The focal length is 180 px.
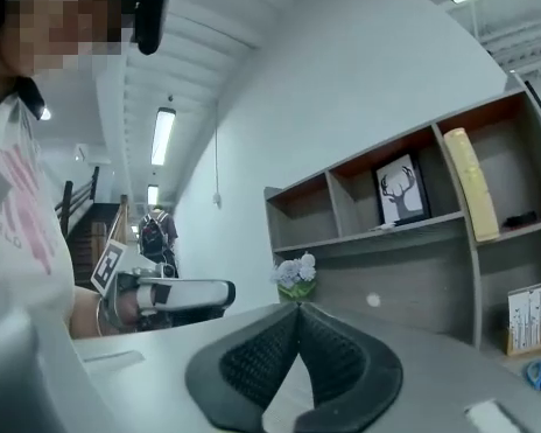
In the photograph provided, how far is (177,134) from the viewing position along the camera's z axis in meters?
2.440

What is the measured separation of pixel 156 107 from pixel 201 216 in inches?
58.78

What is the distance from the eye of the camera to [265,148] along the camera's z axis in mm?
1064

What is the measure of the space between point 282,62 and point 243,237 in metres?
1.248

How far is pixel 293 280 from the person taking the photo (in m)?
0.530

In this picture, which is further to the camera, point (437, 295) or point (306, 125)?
point (306, 125)

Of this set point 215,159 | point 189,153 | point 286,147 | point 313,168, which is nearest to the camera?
point 313,168

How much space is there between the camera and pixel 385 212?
0.447 m

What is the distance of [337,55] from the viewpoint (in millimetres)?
613

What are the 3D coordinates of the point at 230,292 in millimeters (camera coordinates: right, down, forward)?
(-41, 75, 169)

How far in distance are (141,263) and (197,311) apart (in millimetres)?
97

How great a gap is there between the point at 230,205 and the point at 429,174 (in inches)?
53.58

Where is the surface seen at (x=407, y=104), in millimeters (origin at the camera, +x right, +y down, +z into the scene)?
(428, -370, 406)

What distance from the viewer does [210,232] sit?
6.231 feet

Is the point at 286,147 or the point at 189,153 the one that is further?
the point at 189,153

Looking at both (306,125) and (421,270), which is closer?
(421,270)

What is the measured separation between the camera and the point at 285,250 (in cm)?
63.8

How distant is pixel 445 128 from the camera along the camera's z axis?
0.264m

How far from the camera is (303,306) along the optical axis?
102 millimetres

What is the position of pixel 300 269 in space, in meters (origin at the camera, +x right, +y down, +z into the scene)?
(0.087, 0.159, 0.514)

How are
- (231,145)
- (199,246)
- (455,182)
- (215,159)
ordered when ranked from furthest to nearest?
(199,246), (215,159), (231,145), (455,182)

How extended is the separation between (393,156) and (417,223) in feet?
0.737

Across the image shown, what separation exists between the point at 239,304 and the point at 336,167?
4.382 feet
